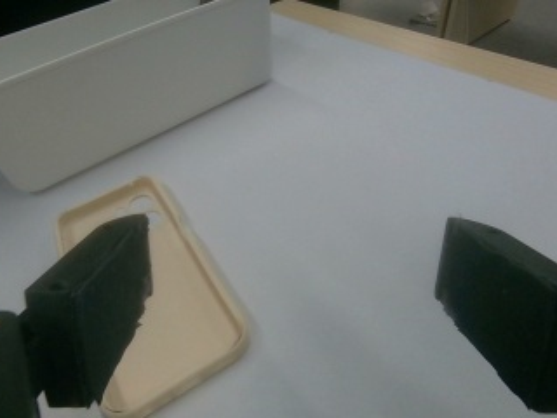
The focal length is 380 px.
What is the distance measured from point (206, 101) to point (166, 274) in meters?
0.180

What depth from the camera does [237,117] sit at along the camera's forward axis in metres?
0.353

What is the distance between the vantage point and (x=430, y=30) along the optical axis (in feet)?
6.223

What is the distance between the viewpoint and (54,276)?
6.6cm

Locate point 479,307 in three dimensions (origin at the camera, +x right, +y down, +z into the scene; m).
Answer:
(0.044, 0.022, 0.085)

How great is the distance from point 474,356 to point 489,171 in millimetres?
142

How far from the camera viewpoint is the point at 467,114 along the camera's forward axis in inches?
12.75

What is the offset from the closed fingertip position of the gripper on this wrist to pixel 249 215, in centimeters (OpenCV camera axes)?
(-2.4, -0.4, 15.5)

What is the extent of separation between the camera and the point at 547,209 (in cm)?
24.6

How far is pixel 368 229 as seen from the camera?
0.818 ft

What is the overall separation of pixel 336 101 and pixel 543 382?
1.034 ft

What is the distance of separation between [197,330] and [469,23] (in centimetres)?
198.1

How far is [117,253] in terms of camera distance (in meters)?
0.076

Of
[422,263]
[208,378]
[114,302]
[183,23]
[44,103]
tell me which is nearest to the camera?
[114,302]

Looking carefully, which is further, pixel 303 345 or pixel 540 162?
pixel 540 162

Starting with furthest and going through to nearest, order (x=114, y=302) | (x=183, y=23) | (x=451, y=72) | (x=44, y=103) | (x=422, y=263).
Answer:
(x=451, y=72) → (x=183, y=23) → (x=44, y=103) → (x=422, y=263) → (x=114, y=302)

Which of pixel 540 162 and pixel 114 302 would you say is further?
pixel 540 162

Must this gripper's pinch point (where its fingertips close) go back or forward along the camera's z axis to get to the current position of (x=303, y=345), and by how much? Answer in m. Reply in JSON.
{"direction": "forward", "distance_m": 0.087}

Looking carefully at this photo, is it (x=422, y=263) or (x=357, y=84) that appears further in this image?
(x=357, y=84)

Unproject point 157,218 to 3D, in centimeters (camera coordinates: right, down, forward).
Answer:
(-8.9, 0.7, 27.3)

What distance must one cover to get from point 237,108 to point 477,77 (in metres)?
0.227

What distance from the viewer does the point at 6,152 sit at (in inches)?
10.64

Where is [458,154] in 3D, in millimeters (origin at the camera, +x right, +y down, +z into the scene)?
(135, -41, 291)

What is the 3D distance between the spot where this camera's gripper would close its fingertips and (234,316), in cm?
11.3

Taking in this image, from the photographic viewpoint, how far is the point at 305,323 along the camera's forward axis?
0.208 meters

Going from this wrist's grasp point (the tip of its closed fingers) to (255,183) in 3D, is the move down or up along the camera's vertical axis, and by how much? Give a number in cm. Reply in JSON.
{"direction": "up", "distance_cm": 2.8}

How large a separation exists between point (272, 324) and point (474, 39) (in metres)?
2.067
